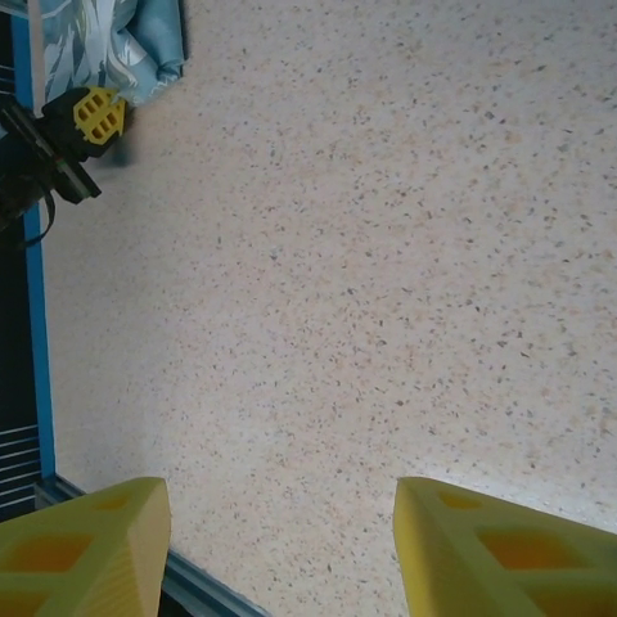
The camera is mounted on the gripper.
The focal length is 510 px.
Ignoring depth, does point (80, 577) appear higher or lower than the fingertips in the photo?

Lower.

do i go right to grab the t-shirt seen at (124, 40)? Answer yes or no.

No.

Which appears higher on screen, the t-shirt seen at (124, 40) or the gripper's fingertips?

The t-shirt seen at (124, 40).

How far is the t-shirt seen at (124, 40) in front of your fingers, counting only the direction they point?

~39.6 cm.

